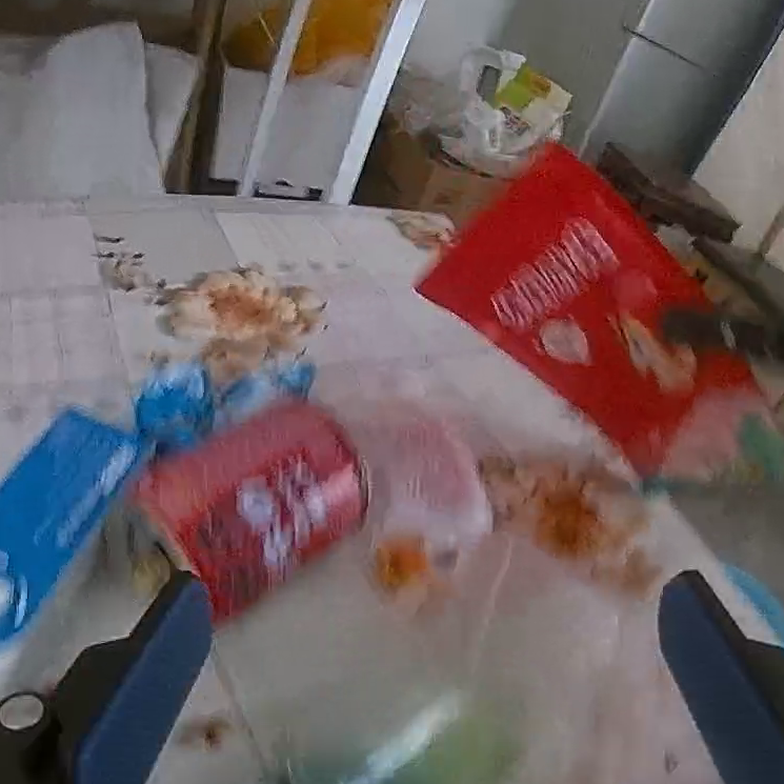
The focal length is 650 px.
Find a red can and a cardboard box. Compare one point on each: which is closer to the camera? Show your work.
Red can: pixel (255, 502), depth ≈ 22.2 cm
Cardboard box: pixel (406, 174), depth ≈ 152.0 cm
Depths: 22.2 < 152.0
Answer: red can
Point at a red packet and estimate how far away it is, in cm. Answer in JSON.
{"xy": [559, 274], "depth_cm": 29.0}
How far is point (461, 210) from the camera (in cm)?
152.6
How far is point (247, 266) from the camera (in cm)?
44.6
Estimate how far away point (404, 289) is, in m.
0.50
